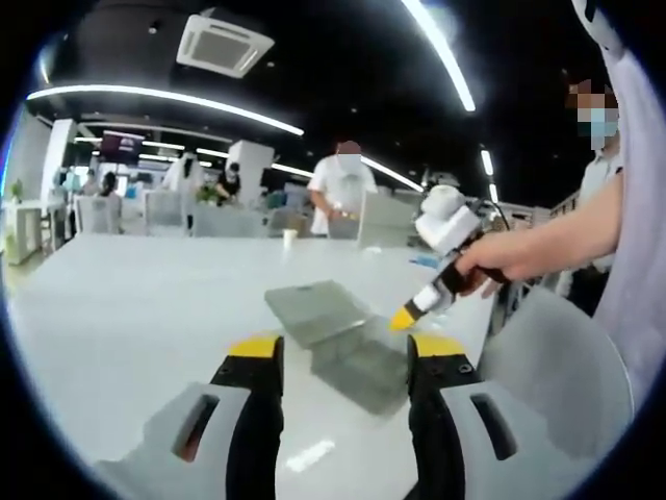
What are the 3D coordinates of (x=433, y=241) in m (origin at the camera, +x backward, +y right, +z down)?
(-0.245, 0.108, 0.000)

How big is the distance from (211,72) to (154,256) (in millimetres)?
3050

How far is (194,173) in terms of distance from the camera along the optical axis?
194.0 centimetres

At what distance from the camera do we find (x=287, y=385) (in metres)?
0.225

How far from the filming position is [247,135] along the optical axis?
189.76 inches

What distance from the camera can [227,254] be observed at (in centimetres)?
77.7

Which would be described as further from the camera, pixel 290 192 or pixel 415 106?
pixel 290 192

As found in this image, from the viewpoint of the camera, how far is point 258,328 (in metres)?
0.342

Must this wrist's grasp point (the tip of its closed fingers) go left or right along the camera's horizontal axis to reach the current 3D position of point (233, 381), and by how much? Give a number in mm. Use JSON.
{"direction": "left", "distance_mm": 37}

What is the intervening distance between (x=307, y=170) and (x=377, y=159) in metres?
1.737

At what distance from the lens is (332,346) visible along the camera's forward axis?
0.923 feet

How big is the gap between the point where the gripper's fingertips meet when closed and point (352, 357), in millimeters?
224

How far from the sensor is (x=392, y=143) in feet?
13.572

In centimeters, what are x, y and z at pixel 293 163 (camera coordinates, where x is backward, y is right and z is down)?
(-540.8, -122.6, -202.2)

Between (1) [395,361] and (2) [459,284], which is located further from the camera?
(1) [395,361]

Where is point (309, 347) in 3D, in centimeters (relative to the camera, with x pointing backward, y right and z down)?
(-26.0, -4.1, 13.6)

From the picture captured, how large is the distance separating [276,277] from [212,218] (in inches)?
27.61

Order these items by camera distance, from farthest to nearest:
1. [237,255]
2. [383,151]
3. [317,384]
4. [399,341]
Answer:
[383,151] → [237,255] → [399,341] → [317,384]

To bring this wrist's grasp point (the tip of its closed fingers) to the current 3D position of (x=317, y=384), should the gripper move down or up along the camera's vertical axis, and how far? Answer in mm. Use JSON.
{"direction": "down", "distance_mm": 131}

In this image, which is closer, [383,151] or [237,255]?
[237,255]

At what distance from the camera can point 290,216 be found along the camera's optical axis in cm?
341.4

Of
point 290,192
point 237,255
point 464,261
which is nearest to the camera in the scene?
point 464,261

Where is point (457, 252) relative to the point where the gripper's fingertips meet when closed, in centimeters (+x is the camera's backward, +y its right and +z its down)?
(-10.5, 13.5, -3.7)

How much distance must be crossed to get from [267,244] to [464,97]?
2.643 metres

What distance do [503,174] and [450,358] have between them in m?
5.626

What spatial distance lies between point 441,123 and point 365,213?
283.4cm

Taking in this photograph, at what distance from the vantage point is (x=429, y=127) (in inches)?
127.55
